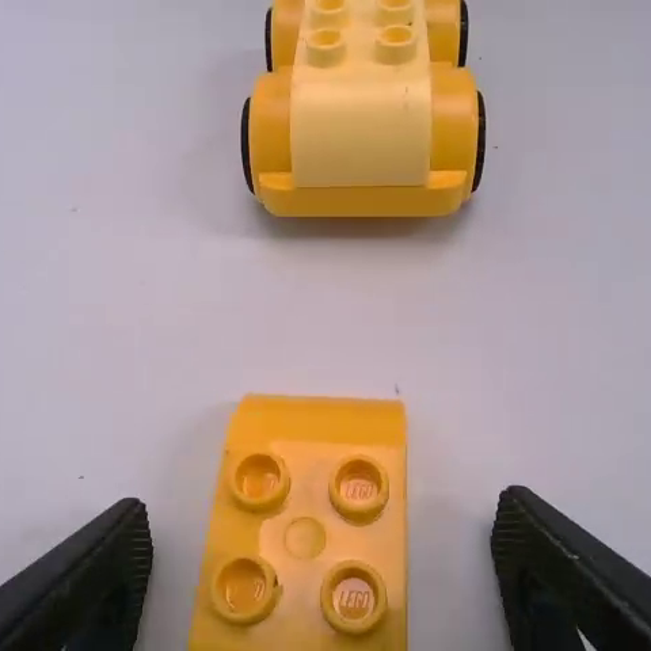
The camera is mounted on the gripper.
> How far apart are the jaw tips and the studded block at (311,522), in inches?
0.5
